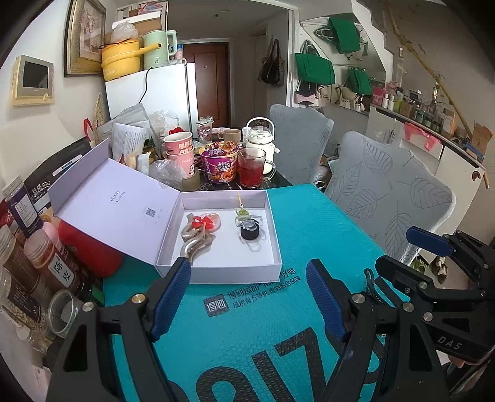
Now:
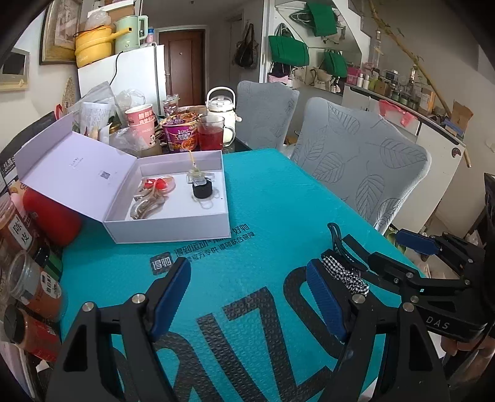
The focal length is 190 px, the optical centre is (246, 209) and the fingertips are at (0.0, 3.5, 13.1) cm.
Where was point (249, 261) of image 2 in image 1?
[297, 304]
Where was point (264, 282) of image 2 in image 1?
[309, 323]
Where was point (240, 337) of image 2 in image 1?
[288, 370]
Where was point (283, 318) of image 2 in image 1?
[323, 353]
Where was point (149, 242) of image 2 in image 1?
[201, 284]
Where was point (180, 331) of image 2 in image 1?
[237, 366]
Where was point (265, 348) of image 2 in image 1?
[308, 377]
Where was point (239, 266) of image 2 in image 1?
[288, 308]
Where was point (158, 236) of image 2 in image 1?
[210, 278]
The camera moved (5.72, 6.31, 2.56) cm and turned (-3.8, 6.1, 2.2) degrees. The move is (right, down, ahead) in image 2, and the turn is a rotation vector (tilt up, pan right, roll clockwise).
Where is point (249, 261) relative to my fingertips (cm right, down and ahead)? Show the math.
Match in image 1: (297, 304)
Lens distortion: too large to triangulate
Depth ≈ 28.9 cm
Right of the camera ≈ 0.5 cm
Down from the camera ≈ 8.1 cm
From the fingertips = (right, down, depth) - fingertips = (0.5, 8.1, 28.9) - (0.0, 3.5, 13.1) = (0.5, 4.6, 15.8) cm
Is that point where the fingertips would close? no
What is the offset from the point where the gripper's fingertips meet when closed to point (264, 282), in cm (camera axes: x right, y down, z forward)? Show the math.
Match in image 1: (309, 323)
Lens distortion: too large to triangulate
Depth ≈ 26.2 cm
Right of the camera ≈ 2.7 cm
Down from the camera ≈ 10.7 cm
From the fingertips = (right, down, depth) - fingertips = (2.7, 10.7, 26.2) - (0.0, 3.5, 13.1) = (2.7, 7.2, 13.1) cm
Is that point where the fingertips would close? no
